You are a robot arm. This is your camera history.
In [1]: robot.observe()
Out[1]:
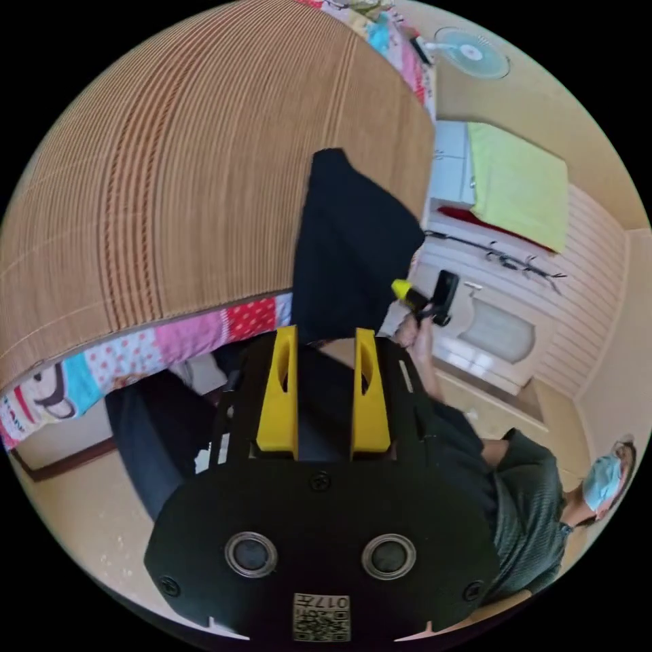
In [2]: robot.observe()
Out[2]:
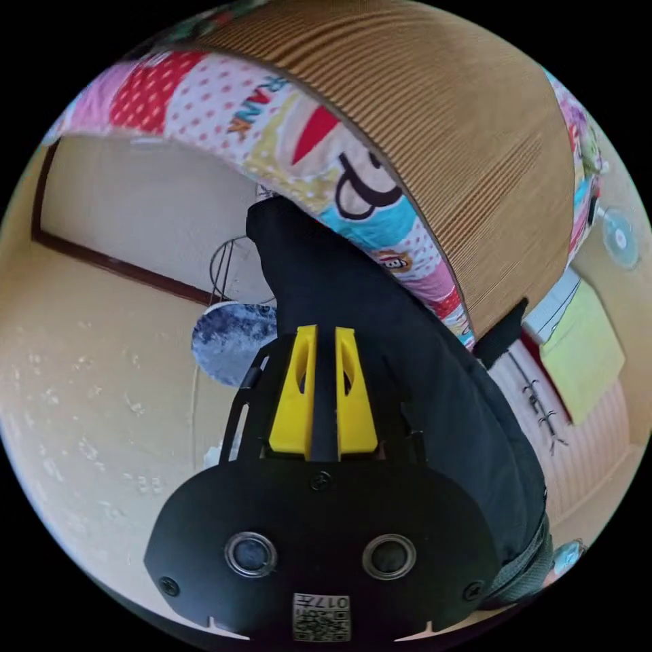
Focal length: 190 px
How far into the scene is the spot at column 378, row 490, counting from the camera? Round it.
Approx. 4 cm.
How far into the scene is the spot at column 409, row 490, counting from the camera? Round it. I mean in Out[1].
Approx. 4 cm.
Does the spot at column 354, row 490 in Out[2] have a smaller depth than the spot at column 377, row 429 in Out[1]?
Yes.
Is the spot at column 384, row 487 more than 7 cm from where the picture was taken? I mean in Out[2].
No.
